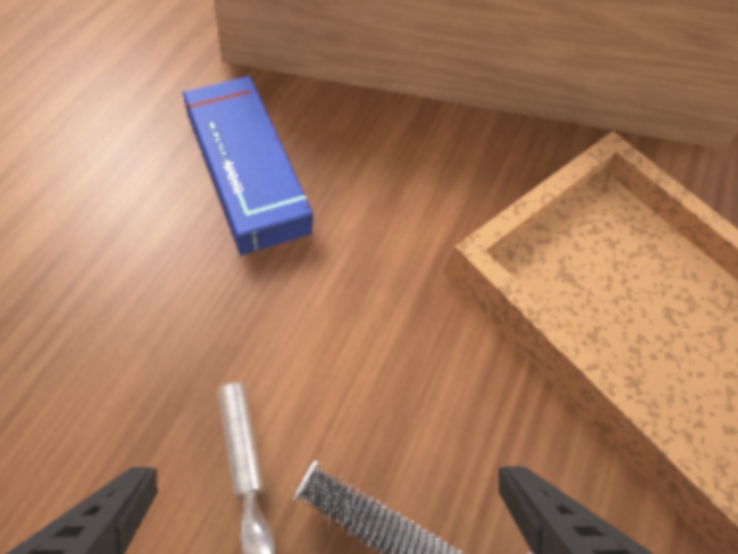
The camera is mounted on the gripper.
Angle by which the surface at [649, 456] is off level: 89°
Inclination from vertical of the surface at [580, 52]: 0°
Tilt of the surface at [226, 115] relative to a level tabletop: 0°
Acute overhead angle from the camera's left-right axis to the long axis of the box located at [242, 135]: 66°
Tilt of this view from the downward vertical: 28°
